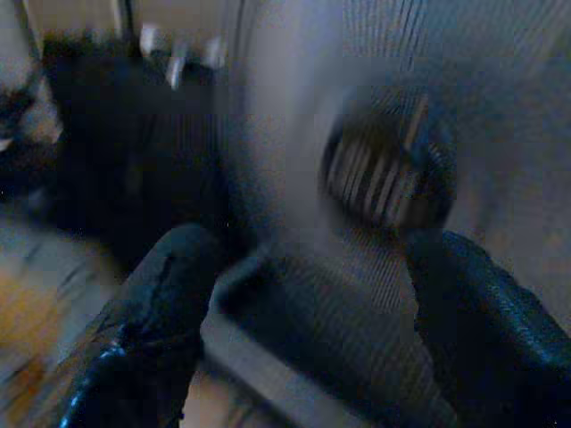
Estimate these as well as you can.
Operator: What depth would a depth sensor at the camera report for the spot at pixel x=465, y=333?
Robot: Approx. 7.1 centimeters.
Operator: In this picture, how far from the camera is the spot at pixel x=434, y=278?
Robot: Approx. 8.7 centimeters.
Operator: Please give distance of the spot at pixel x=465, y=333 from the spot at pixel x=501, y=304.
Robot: Approx. 1.0 centimeters.
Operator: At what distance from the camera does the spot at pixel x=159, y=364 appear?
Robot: Approx. 6.5 centimeters.
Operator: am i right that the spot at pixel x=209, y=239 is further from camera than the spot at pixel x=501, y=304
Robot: Yep.
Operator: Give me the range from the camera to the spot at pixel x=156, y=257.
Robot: Approx. 8.1 centimeters.
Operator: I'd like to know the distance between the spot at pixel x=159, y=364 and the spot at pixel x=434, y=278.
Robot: Approx. 6.4 centimeters.
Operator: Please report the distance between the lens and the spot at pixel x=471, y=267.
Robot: Approx. 7.5 centimeters.
